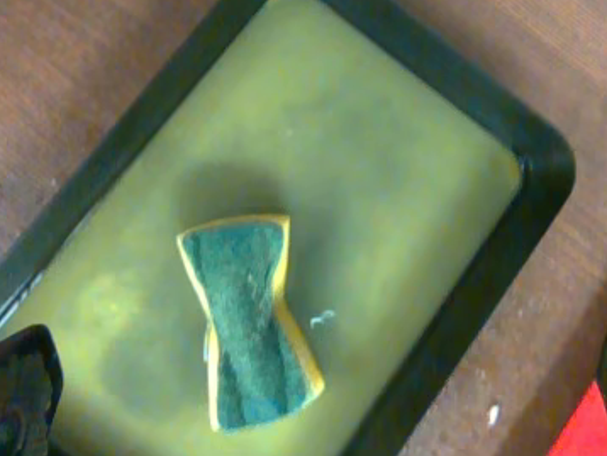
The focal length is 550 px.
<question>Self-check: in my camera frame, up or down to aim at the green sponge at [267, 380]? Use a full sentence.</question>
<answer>Aiming the end effector at the green sponge requires, in the camera image, a move down.</answer>
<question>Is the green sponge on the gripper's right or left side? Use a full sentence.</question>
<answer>With respect to the fingers, the green sponge is located on the left.</answer>
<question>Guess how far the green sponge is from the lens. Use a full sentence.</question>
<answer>From where the picture was taken, the green sponge is about 0.249 m away.</answer>
